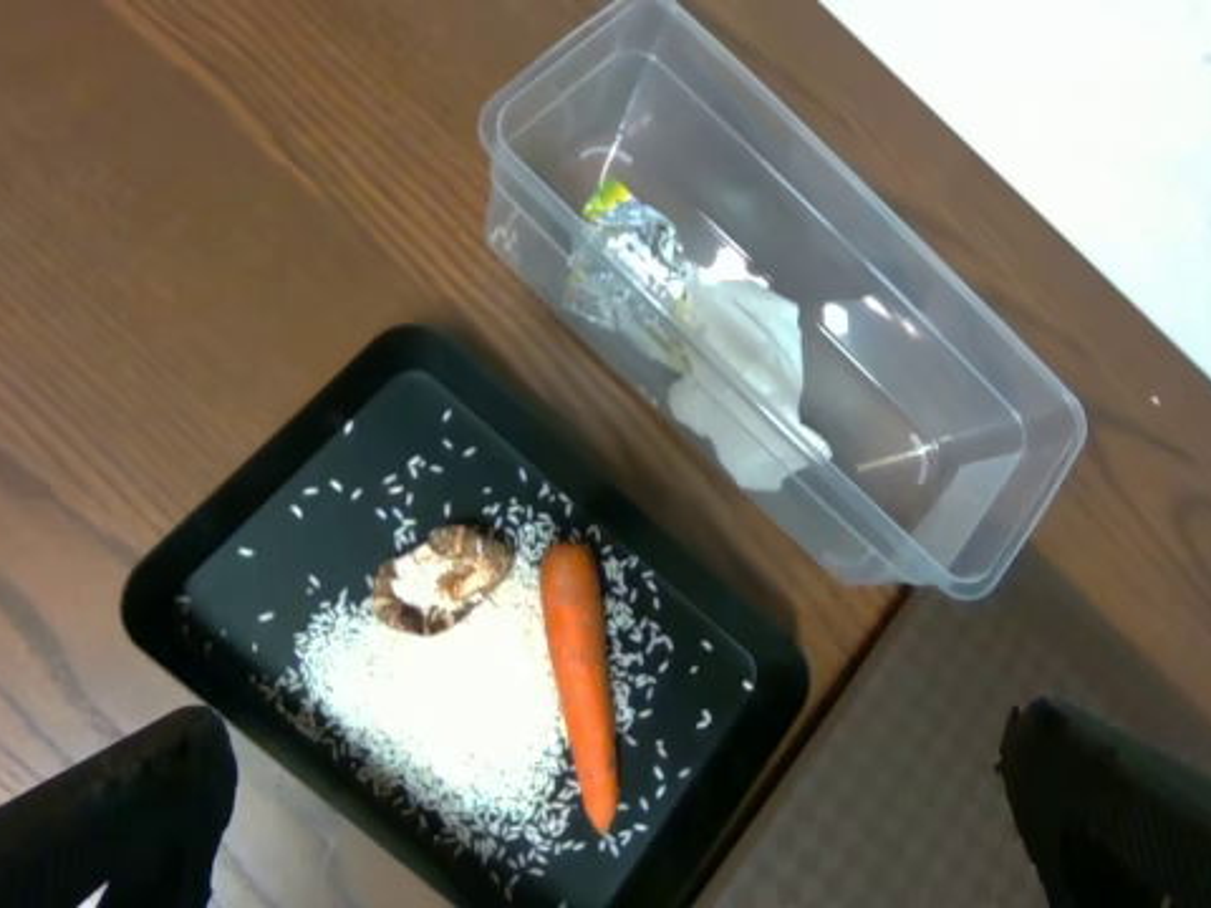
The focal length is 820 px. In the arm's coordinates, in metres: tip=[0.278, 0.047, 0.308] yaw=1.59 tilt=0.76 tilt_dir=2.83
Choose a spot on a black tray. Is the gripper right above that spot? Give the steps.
Black tray: pixel (198, 593)
Spot straight below the gripper: (418, 682)
Offset right in the picture ≈ -0.100 m
Offset up in the picture ≈ 0.038 m
Picture right, in the arm's axes = (cos(yaw), sin(yaw)) = (cos(1.59), sin(1.59)) = (-0.019, 1.000)
Picture up, in the arm's axes = (-sin(yaw), cos(yaw)) = (-1.000, -0.019)
Move = offset right × picture right + offset up × picture up = -0.100 × (-0.019, 1.000) + 0.038 × (-1.000, -0.019) = (-0.036, -0.101) m
New position = tip + move = (0.278, 0.047) + (-0.036, -0.101) = (0.242, -0.054) m
Length of the move = √((-0.036)² + (-0.101)²) = 0.107 m
Lined up (within 0.02 m)? 0.107 ≥ 0.02, so no
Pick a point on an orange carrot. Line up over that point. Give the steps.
Orange carrot: pixel (573, 606)
Spot straight below the gripper: (418, 682)
Offset right in the picture ≈ 0.067 m
Offset up in the picture ≈ 0.037 m
Picture right, in the arm's axes = (cos(yaw), sin(yaw)) = (cos(1.59), sin(1.59)) = (-0.019, 1.000)
Picture up, in the arm's axes = (-sin(yaw), cos(yaw)) = (-1.000, -0.019)
Move = offset right × picture right + offset up × picture up = 0.067 × (-0.019, 1.000) + 0.037 × (-1.000, -0.019) = (-0.038, 0.066) m
New position = tip + move = (0.278, 0.047) + (-0.038, 0.066) = (0.240, 0.113) m
Length of the move = √((-0.038)² + 0.066²) = 0.076 m
Lined up before moving (within 0.02 m)? 0.076 ≥ 0.02, so no
